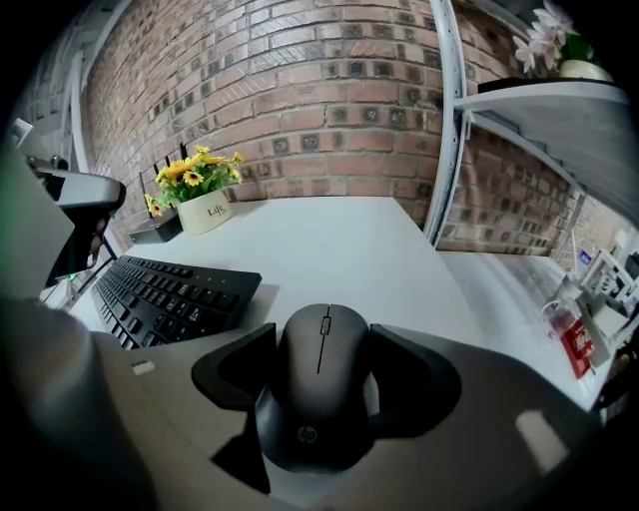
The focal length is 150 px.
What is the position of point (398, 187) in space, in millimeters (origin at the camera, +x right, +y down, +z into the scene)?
(211, -174, 358)

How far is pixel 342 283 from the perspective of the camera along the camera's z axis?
0.504 feet

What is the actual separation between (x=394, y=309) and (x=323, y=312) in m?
0.072

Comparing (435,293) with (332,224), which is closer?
(435,293)

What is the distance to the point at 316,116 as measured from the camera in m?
0.291

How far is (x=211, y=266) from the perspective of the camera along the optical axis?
189 mm

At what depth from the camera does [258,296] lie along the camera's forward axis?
0.477 ft

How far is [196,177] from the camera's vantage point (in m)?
0.215

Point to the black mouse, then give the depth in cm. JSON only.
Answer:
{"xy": [319, 384], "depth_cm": 6.4}

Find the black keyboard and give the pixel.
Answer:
[171, 289]

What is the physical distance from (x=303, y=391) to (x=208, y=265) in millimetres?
210

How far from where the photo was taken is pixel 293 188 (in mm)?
409

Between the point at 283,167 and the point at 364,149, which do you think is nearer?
the point at 364,149

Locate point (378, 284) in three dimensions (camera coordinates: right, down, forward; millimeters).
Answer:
(61, 34, 148)

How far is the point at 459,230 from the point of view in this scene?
1.259 feet

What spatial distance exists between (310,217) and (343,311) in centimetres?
23.3

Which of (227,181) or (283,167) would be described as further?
(283,167)

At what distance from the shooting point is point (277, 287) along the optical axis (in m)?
0.155
